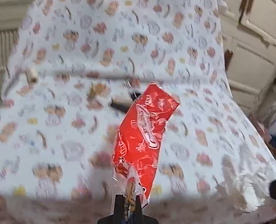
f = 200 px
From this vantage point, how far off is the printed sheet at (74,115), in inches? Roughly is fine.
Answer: That's 13 inches.
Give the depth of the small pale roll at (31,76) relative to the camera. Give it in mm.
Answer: Its depth is about 371 millimetres.
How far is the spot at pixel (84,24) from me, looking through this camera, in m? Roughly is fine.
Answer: 0.44 metres or so.
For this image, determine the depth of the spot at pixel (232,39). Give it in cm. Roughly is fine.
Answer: That's 73 centimetres.
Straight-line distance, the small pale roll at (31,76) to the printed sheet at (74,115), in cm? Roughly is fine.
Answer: approx 15 centimetres
